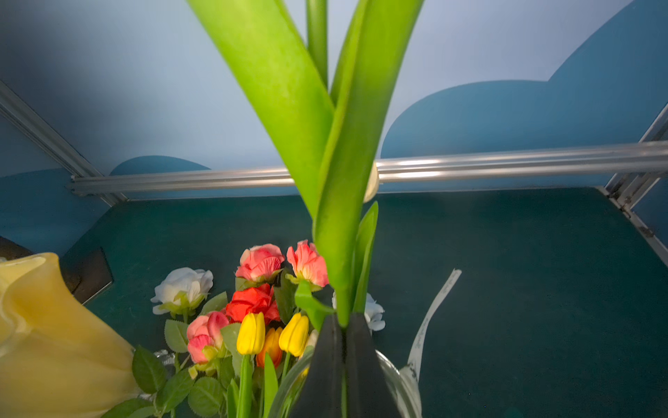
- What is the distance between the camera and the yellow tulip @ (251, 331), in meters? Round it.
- About 0.30 meters.
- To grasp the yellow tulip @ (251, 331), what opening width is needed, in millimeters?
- About 33 millimeters.
